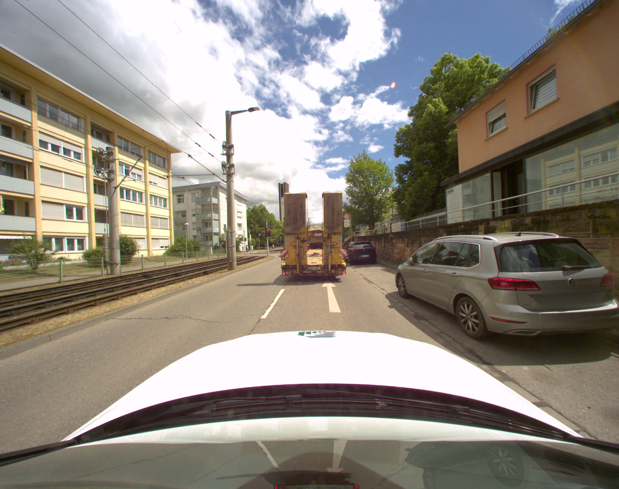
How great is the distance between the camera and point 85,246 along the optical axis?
20.6 meters

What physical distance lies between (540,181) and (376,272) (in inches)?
278

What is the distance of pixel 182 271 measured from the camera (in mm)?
16092

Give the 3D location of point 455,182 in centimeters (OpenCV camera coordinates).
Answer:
(778, -328, 1277)

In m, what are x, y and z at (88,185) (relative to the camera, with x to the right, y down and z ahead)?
(-20.22, -5.09, 20.83)

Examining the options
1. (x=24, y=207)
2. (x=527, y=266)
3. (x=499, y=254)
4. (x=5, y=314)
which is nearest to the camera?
(x=527, y=266)

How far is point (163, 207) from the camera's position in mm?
30801

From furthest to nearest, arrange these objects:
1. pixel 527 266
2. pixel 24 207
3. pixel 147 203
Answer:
pixel 147 203 > pixel 24 207 > pixel 527 266

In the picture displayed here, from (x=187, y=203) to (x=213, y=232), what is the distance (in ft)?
32.2

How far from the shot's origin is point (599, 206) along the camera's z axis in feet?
12.9

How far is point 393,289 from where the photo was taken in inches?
285

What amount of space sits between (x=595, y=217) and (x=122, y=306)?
10.00 m

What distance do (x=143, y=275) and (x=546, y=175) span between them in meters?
19.0

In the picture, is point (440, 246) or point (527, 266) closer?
point (527, 266)

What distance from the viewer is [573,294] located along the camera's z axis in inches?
120

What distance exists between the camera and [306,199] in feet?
29.2

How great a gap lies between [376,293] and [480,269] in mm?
3647

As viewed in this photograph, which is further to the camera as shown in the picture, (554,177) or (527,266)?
(554,177)

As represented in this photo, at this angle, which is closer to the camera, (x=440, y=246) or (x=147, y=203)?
(x=440, y=246)

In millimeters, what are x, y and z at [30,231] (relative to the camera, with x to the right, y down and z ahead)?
(-20446, -857, 16709)

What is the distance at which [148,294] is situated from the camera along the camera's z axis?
7.63 meters

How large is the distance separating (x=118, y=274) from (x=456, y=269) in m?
17.8

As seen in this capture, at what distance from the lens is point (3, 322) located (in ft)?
16.2
